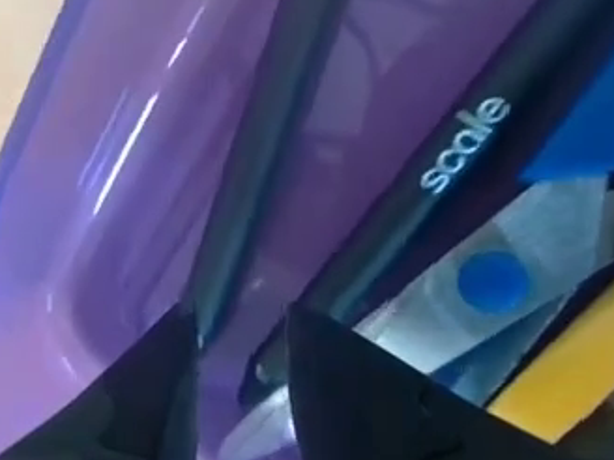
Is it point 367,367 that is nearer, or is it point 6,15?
point 367,367

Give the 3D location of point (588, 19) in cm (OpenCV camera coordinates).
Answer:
(4.0, -3.0, 9.6)

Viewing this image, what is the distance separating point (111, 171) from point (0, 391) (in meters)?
0.06

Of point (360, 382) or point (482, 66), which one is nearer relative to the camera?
point (360, 382)

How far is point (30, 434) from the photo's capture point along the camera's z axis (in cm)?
5.7

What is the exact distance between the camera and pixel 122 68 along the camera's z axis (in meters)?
0.13

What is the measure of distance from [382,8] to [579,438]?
8.1 cm

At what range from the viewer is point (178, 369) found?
0.247ft

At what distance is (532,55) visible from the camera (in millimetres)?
100

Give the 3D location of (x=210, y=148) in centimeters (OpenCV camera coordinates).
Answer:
(-2.1, -1.8, 13.1)

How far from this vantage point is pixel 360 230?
11.6 cm

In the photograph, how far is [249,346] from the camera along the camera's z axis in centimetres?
13.7

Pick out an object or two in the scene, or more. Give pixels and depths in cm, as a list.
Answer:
- thin dark pen (249,210): 12.4 cm

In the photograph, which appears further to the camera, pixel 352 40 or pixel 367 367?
pixel 352 40

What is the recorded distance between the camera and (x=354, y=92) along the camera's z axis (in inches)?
4.72

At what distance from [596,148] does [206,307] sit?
0.08 m

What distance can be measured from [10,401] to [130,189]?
0.186ft

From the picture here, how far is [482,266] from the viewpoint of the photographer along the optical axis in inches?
4.17
